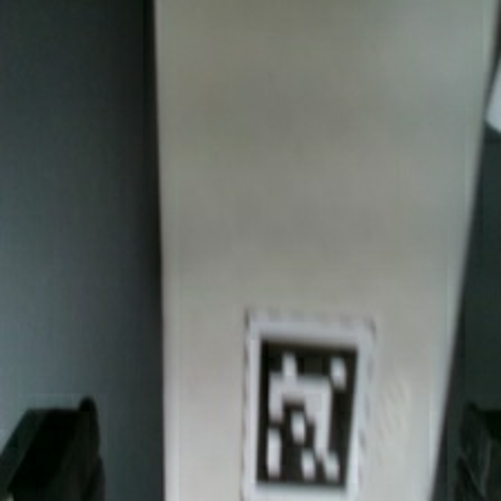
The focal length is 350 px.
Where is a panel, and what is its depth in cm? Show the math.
Location: (303, 202)
Edges: (164, 250), (464, 250)
Span in the image = 464 - 164 = 300 px
Real span ~ 6.0 cm
Depth = focal length * real span / span in the image = 350 * 6.0 / 300 = 7.0 cm
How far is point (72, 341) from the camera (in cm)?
10.5
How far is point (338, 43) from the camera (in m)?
0.065
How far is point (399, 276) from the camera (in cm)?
7.2
